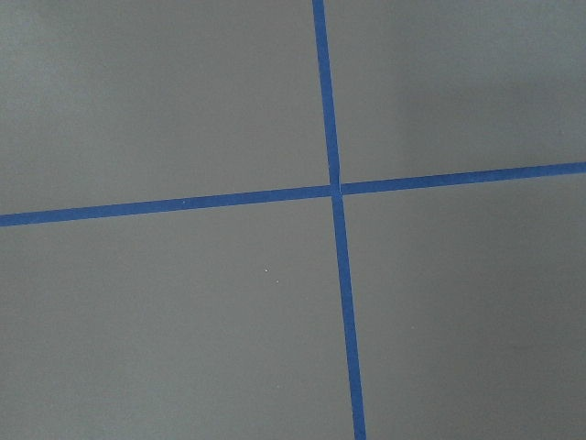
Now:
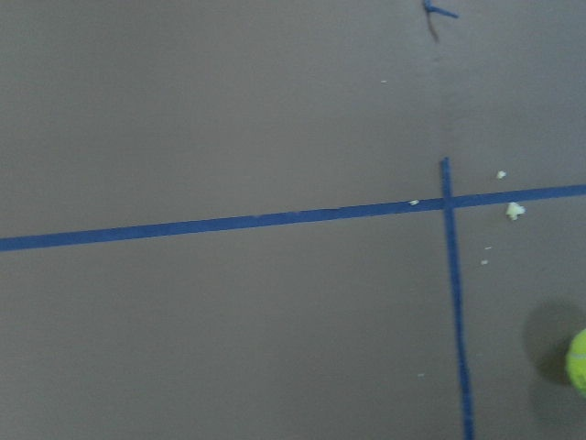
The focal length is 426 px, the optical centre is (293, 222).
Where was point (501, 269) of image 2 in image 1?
out of view
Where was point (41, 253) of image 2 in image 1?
[416, 192]
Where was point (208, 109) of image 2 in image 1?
[552, 63]
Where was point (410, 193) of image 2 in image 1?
out of view
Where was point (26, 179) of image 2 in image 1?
[401, 128]
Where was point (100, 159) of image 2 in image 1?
[461, 110]
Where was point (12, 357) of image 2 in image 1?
[395, 280]
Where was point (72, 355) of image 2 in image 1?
[443, 280]
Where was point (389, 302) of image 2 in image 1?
out of view
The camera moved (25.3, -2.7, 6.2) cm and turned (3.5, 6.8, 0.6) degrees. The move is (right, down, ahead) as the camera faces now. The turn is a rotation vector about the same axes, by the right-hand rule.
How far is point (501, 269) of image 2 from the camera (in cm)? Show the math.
Same point in image 1: out of view, so can't triangulate
Estimated depth ≈ 37.4 cm
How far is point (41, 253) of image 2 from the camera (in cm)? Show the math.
Same point in image 1: (416, 192)
Lens distortion: small
With the camera's turn undone = (416, 192) rotated by (-3.5, -6.8, -0.6) degrees = (362, 218)
Shift in x = 362 - 41 = 321 px
Pixels from centre = 362 - 293 = 69 px
Depth = (focal length · move right - pixels from centre · move ahead) / shift = (426 · 25.3 - 69 · 6.2) / 321 = (10777.8 - 427.8) / 321 = 10350 / 321 = 32.2 cm
